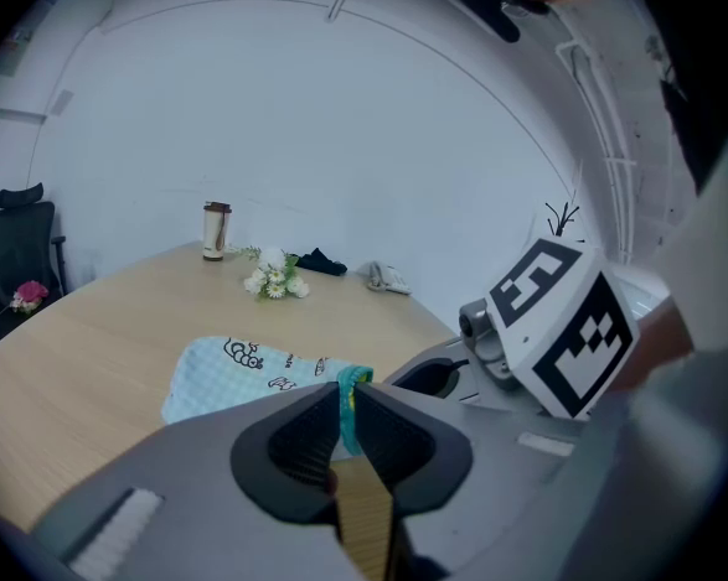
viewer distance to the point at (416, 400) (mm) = 81
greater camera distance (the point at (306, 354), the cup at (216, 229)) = cup at (216, 229)
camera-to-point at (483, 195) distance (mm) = 997
